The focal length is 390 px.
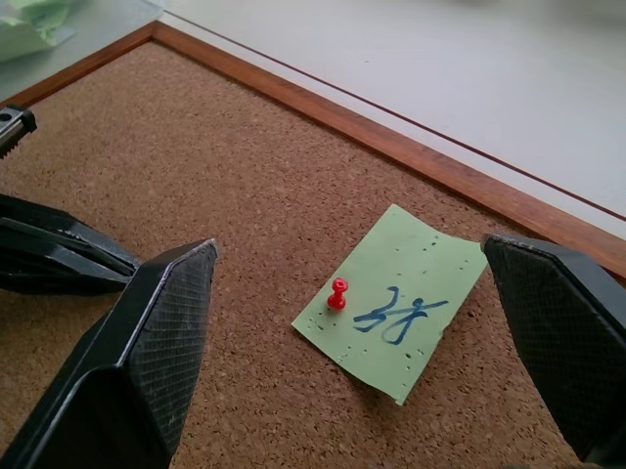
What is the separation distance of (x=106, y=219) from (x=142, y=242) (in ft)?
0.094

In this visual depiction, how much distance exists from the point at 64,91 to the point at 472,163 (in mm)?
274

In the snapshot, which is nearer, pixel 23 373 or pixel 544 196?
pixel 23 373

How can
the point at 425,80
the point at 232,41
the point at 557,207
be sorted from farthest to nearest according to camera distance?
the point at 232,41 > the point at 425,80 > the point at 557,207

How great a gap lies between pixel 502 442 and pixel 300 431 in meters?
0.065

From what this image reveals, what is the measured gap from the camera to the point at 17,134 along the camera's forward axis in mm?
135

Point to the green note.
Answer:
[398,300]

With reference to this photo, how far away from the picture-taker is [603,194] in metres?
0.177

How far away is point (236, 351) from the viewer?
14.8cm

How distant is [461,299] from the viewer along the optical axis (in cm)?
14.9

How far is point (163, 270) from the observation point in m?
0.076

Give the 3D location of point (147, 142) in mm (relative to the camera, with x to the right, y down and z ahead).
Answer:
(-96, -55, 227)

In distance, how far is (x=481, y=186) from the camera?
0.180 metres

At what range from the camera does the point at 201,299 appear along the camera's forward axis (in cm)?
9.1

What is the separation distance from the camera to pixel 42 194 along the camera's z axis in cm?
21.0

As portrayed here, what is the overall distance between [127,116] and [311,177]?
5.28 inches

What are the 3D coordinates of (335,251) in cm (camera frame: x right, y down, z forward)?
(1.2, 0.8, 17.1)

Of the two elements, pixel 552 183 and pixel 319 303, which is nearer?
pixel 319 303
